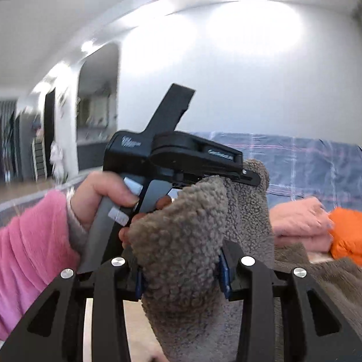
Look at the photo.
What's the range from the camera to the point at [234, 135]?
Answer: Roughly 128.8 cm.
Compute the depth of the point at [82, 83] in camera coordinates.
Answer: Roughly 236.9 cm.
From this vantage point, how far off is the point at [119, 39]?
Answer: Roughly 179.8 cm.
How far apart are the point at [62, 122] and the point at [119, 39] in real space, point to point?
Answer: Roughly 195.4 cm.
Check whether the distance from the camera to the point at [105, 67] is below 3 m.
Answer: Yes.
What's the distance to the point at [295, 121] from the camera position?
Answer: Roughly 113.9 cm.
